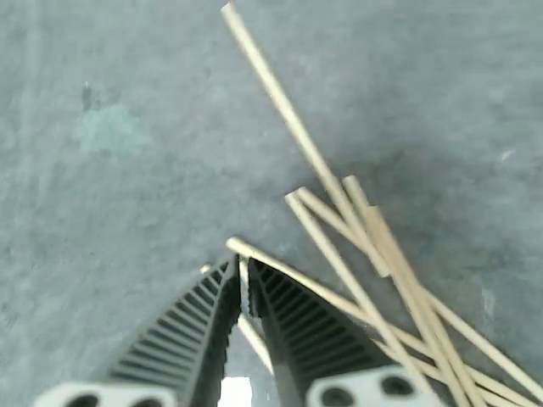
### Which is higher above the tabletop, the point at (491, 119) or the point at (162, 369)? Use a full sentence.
Of the point at (491, 119) and the point at (162, 369), the point at (162, 369) is higher.

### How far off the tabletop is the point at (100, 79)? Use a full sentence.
Relative to the tabletop, the height of the point at (100, 79) is 0 centimeters.

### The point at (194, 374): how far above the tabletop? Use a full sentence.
Measured up from the tabletop, the point at (194, 374) is at 15 centimeters.

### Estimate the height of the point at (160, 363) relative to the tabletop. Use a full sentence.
Relative to the tabletop, the height of the point at (160, 363) is 15 centimeters.

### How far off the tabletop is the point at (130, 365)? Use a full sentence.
The point at (130, 365) is 15 centimeters above the tabletop.

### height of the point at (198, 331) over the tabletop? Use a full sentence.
Measured up from the tabletop, the point at (198, 331) is at 14 centimeters.

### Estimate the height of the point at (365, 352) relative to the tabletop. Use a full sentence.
Relative to the tabletop, the height of the point at (365, 352) is 14 centimeters.

